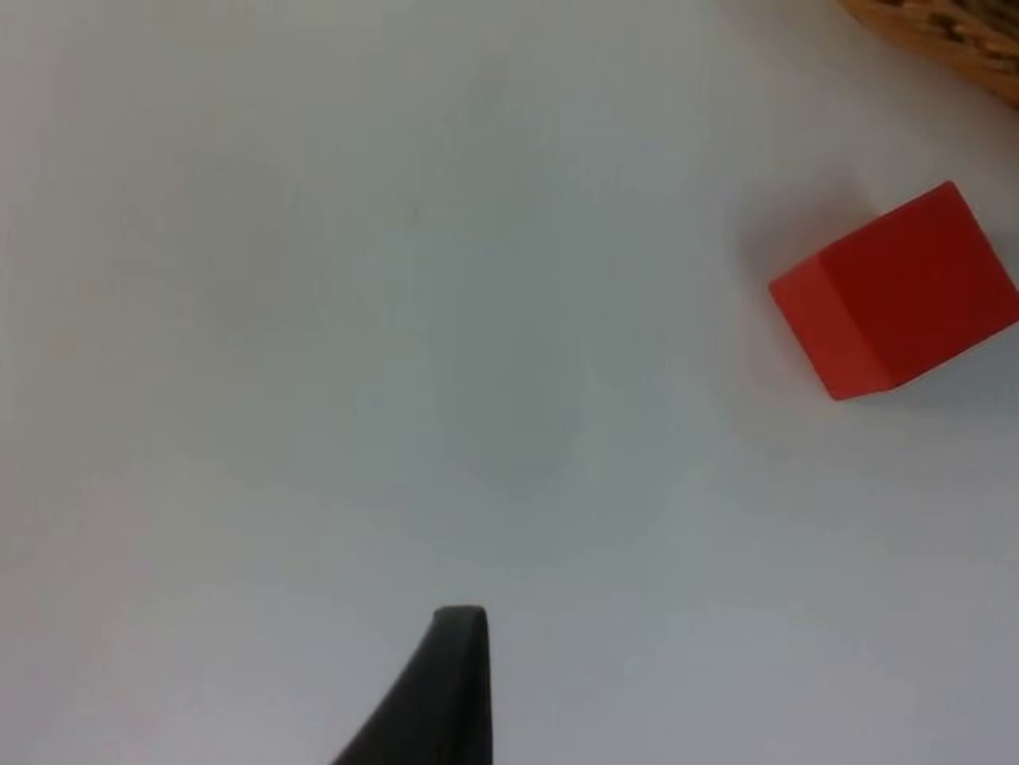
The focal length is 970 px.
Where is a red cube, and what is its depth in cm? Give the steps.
Location: (914, 287)
Edges: (860, 230), (935, 365)
Span in pixels = √((935 - 860)² + (365 - 230)²) = 154 px
Real span ≈ 4.7 cm
Distance = focal length × real span / span in pixels = 970 × 4.7 / 154 = 29.6 cm
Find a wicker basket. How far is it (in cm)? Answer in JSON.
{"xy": [972, 35], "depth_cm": 29.9}
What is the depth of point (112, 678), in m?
0.325
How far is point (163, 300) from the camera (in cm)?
33.9
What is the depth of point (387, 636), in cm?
33.0
